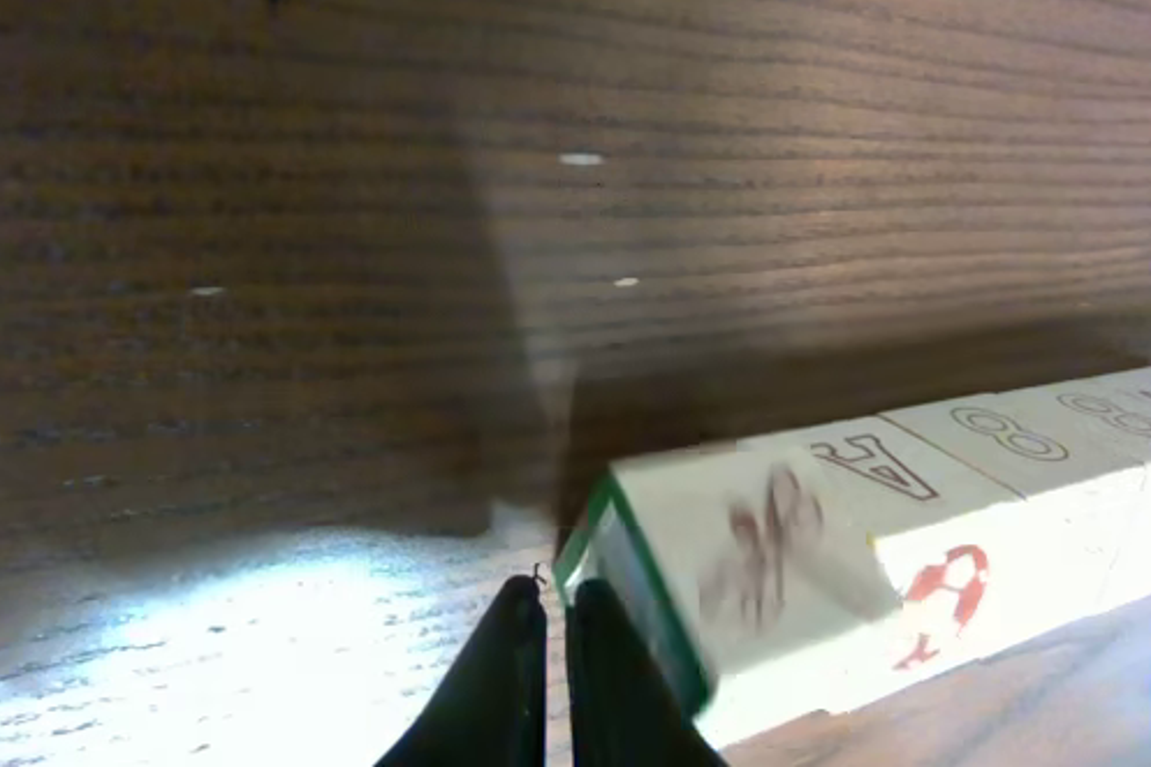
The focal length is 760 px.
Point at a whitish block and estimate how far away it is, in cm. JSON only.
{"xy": [1078, 485], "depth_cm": 11.2}
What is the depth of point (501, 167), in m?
0.087
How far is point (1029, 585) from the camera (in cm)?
11.3
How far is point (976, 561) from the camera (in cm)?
10.5
